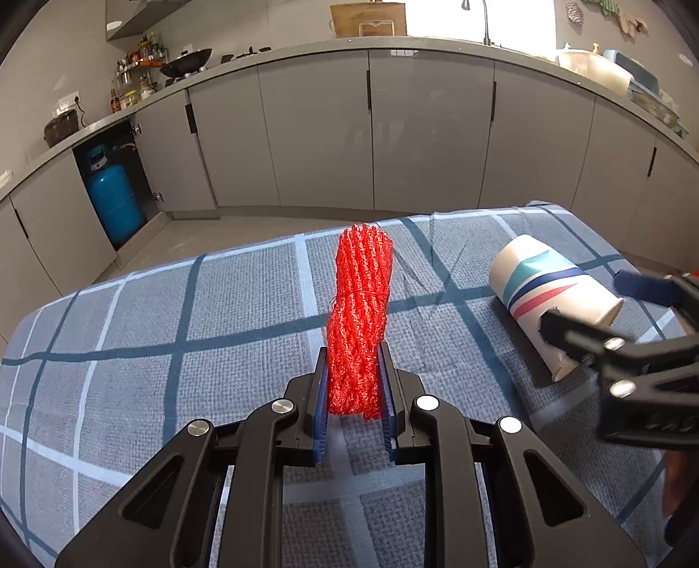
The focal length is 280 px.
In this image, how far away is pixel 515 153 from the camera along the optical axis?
78.8 centimetres

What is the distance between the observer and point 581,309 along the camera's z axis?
0.364 ft

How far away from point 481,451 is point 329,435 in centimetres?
8.4

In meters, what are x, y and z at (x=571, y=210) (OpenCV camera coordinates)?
(0.925, -0.306, 0.847)

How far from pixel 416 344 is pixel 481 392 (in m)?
0.050

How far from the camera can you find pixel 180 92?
0.844 metres

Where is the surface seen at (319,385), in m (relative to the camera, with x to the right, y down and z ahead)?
(-0.010, 0.035, 0.092)

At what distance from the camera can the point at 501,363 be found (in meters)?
0.149

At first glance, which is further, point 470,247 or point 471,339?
point 470,247

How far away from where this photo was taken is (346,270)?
14.5 cm

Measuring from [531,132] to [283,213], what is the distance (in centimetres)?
111.0

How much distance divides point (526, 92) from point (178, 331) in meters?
1.090

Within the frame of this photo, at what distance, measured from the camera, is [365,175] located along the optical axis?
1017mm

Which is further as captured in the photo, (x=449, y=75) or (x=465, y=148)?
(x=465, y=148)

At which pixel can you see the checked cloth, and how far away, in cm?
(129, 330), 18.5 cm

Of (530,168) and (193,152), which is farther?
(193,152)

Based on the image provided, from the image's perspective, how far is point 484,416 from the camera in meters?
0.127

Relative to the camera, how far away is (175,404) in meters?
0.141
